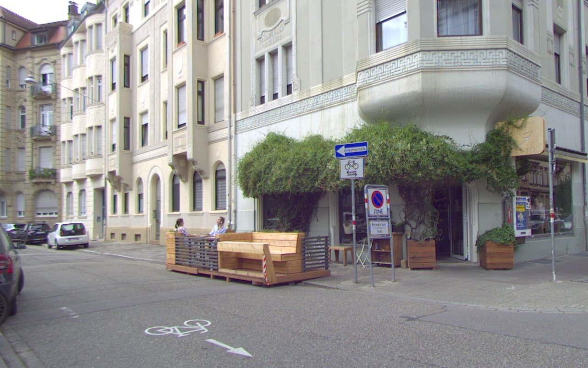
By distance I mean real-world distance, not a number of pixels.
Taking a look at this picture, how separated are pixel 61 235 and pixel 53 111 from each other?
20.3 metres

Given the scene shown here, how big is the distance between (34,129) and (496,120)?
135 ft

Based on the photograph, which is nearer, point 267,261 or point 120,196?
point 267,261

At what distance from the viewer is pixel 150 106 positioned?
25.6 m

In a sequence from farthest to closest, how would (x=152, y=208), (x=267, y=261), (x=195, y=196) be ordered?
(x=152, y=208), (x=195, y=196), (x=267, y=261)

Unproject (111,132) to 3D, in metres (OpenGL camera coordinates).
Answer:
(-11.32, 3.09, -28.79)

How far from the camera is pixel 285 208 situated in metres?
15.0

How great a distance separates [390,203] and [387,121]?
8.64 feet

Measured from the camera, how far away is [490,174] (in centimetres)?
1100

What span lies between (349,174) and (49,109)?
42955mm

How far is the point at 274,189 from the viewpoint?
14112 mm

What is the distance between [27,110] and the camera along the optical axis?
138ft

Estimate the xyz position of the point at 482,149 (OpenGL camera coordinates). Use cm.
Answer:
(471, 83, -1122)

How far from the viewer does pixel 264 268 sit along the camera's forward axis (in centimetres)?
977

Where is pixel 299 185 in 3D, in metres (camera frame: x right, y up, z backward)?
(0.17, -0.03, -13.32)

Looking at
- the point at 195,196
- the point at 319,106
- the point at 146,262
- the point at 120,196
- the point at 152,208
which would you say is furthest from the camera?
the point at 120,196

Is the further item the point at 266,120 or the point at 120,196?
the point at 120,196

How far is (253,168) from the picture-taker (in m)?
14.8

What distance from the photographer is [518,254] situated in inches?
470

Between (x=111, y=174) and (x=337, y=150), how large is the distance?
22656 millimetres

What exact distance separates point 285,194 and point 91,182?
23809mm

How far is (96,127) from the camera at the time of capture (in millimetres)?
32529

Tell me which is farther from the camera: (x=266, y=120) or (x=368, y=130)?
(x=266, y=120)
